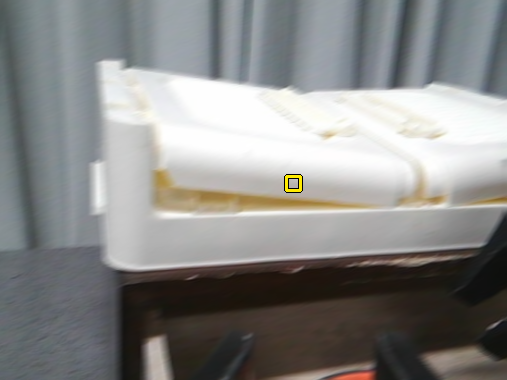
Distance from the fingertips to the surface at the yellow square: 6 inches.
